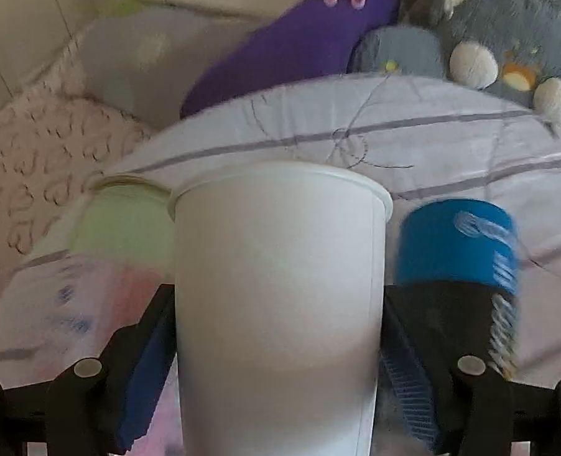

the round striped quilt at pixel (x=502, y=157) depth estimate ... 24.8 cm
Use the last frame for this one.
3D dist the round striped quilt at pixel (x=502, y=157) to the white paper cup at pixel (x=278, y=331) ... 24.3 cm
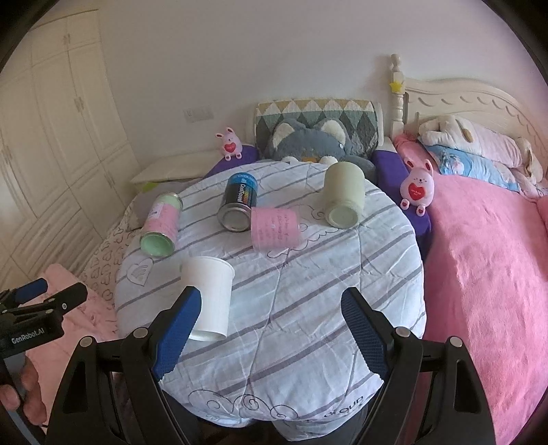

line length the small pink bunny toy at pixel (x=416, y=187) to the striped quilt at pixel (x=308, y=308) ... 51.3 cm
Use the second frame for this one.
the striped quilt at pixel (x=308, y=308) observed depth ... 23.7 cm
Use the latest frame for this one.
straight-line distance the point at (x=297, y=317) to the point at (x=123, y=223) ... 154.9 cm
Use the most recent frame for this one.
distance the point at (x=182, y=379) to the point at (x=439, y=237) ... 68.6 cm
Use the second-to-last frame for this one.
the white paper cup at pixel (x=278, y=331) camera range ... 8.6 cm
